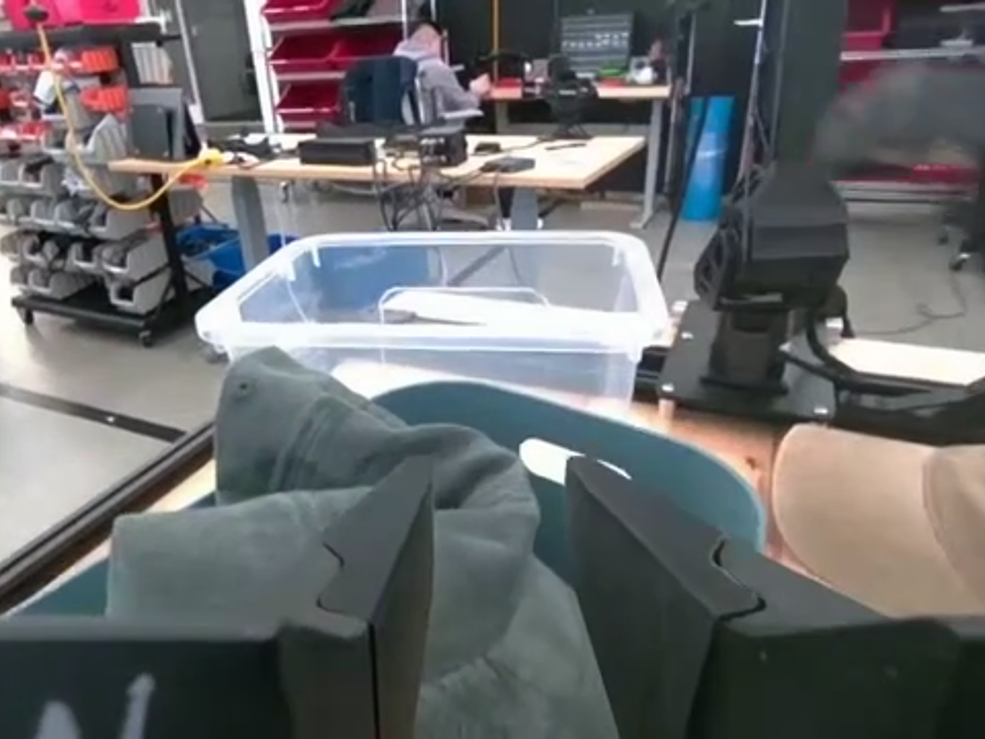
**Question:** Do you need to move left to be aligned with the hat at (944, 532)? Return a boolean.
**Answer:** false

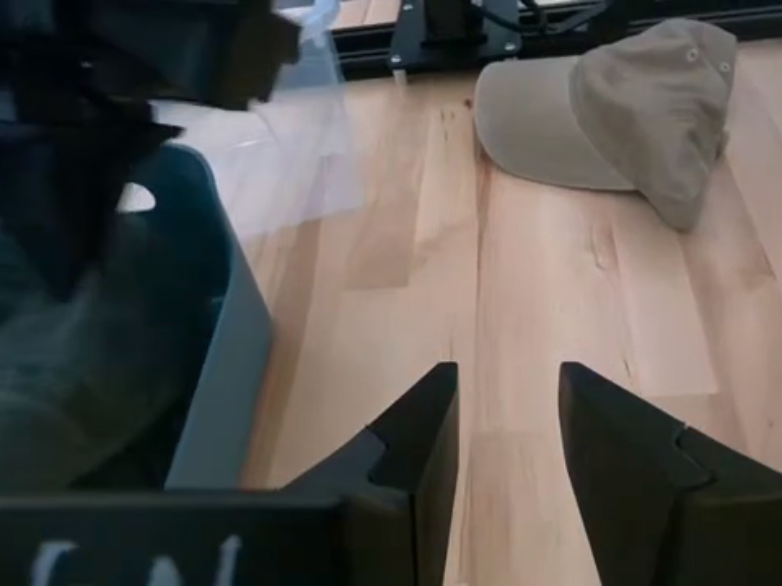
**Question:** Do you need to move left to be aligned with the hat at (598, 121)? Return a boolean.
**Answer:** false

